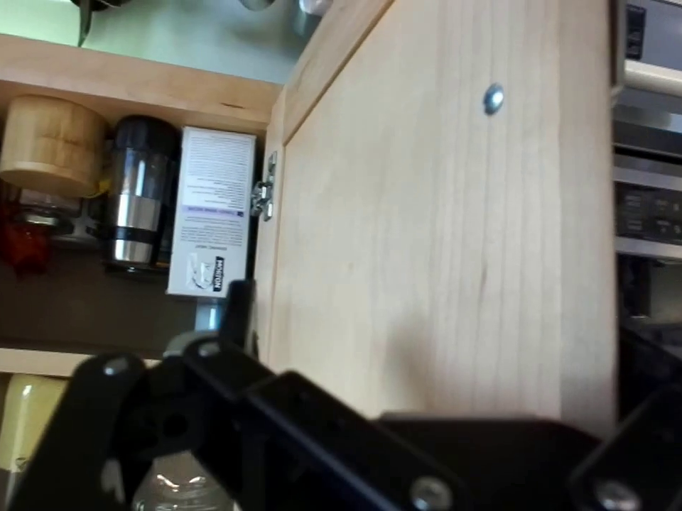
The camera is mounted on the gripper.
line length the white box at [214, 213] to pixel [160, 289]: 22.1 cm
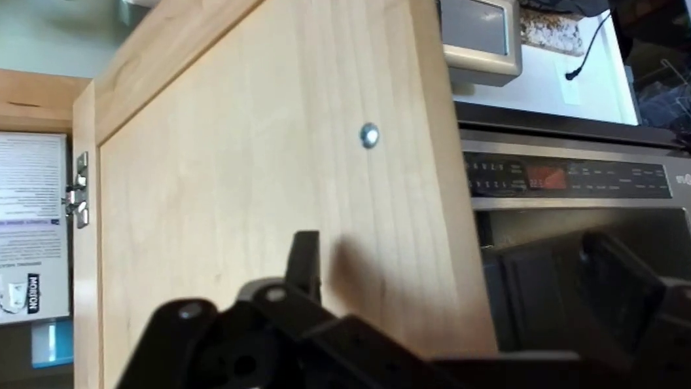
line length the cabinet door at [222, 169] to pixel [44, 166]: 28.9 cm
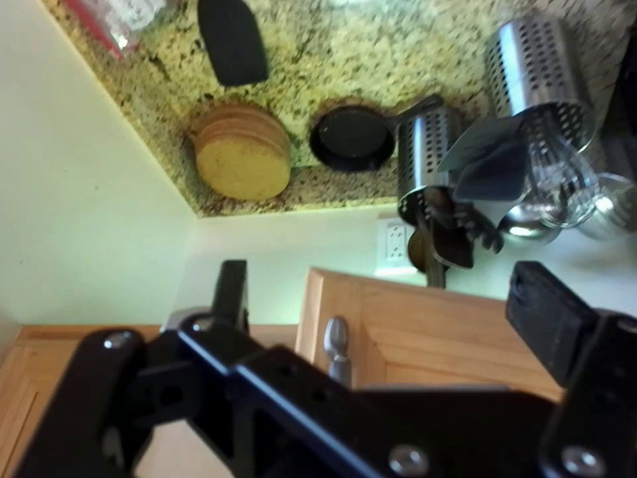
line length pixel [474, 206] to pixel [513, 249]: 17.2 cm
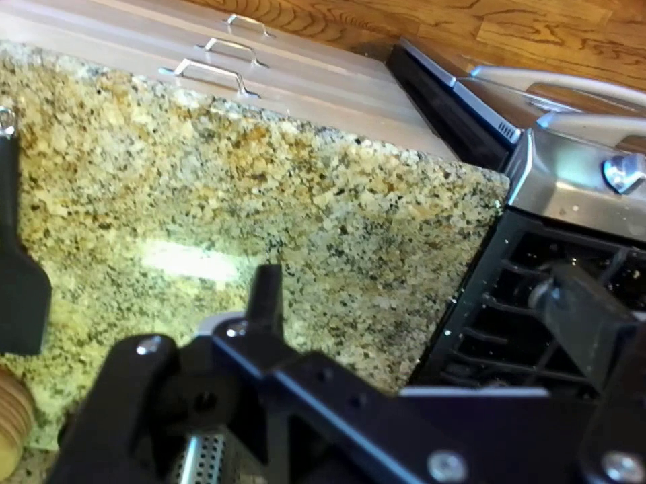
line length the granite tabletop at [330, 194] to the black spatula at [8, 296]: 43.9 cm
